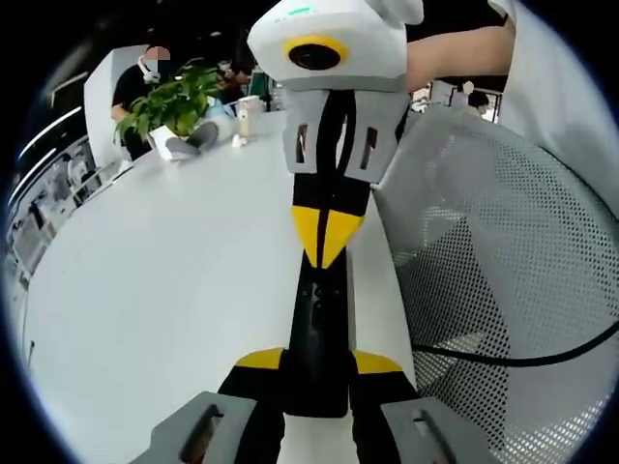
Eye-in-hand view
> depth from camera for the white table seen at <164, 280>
Close to 15.8 cm.
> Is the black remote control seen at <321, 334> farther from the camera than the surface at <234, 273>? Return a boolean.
false
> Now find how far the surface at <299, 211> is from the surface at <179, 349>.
Approximately 13.7 cm.
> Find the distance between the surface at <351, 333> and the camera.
13.2 cm.
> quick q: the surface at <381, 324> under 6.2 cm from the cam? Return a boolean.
false
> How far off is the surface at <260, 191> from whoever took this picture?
The camera is 27.4 cm from the surface at <260, 191>.
